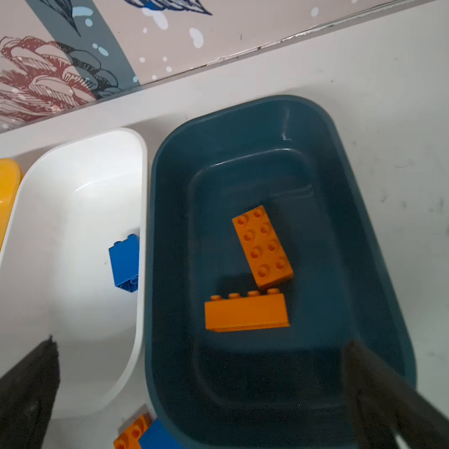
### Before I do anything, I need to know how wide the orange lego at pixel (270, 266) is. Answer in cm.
3.0 cm.

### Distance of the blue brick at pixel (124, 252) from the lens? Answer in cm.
27.7 cm.

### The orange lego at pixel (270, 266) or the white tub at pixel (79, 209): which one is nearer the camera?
The orange lego.

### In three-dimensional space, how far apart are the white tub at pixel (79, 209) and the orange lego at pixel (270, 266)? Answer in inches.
9.8 in.

